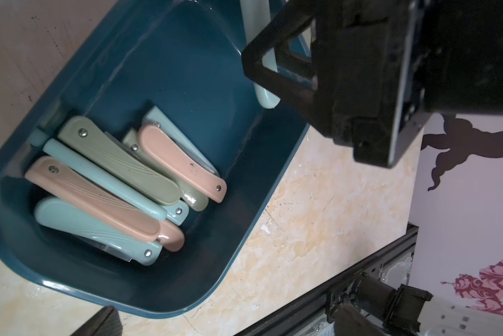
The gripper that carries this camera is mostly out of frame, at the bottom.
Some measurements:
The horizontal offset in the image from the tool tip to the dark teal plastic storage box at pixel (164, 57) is 50mm to the left.
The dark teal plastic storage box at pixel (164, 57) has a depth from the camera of 195mm.
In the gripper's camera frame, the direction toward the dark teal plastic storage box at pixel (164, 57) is up.
